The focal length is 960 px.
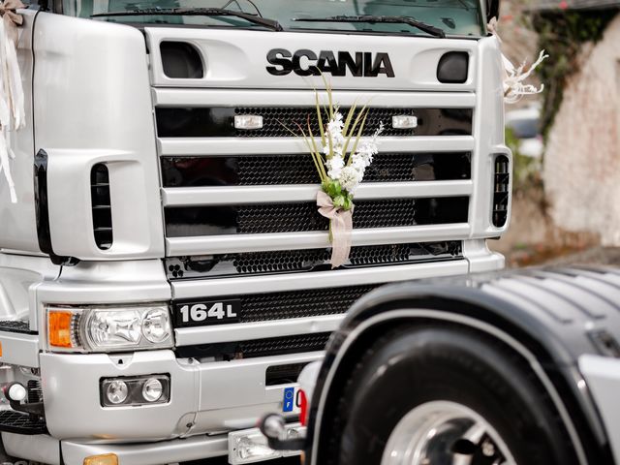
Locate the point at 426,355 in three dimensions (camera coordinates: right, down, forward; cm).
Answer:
(34, 36, 283)

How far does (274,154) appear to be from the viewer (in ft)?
15.2

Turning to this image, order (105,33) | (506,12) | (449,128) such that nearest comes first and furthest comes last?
(105,33) < (449,128) < (506,12)

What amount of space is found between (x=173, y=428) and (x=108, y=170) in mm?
1204

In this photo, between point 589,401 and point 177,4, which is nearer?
point 589,401

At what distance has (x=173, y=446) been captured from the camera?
446 centimetres

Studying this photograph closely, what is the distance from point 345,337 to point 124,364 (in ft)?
4.95

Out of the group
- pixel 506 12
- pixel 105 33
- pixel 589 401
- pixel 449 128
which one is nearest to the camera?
pixel 589 401

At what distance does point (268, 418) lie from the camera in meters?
3.22

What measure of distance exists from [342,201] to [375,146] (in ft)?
1.09

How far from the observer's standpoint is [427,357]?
2826mm

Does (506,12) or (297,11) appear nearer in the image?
(297,11)

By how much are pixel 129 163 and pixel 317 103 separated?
3.25 ft

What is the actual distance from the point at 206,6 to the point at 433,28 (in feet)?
4.03

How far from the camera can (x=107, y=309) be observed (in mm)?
4262

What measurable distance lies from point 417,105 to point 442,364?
2441 millimetres

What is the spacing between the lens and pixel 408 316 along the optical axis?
2898 mm

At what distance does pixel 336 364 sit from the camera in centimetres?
313

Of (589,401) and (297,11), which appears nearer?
(589,401)

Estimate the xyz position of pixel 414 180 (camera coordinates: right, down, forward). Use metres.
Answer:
(0.55, -0.27, 5.07)

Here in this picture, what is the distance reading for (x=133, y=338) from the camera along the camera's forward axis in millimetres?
4293

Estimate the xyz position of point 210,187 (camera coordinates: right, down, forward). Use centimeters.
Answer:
(-46, -21, 448)

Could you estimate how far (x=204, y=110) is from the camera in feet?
14.6
